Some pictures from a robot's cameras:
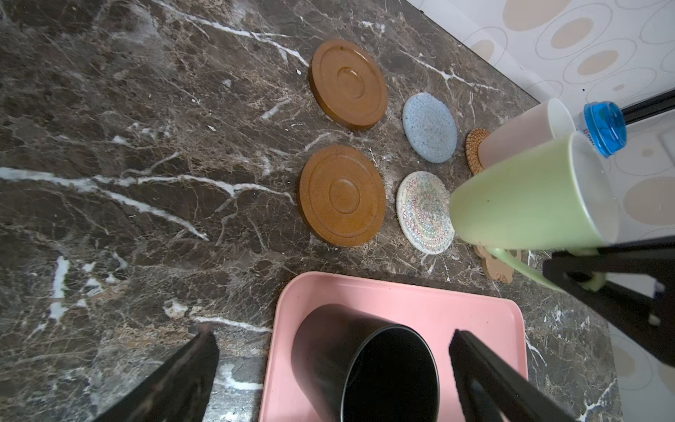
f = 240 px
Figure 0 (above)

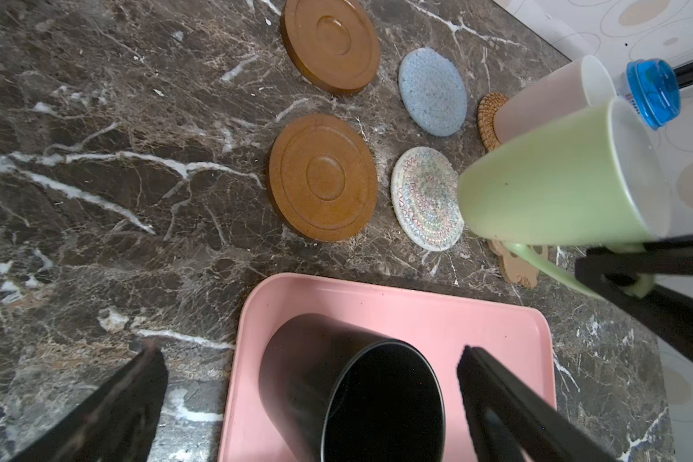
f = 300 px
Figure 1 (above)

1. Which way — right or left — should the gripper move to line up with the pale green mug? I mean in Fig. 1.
right
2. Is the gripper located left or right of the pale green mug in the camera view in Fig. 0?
left
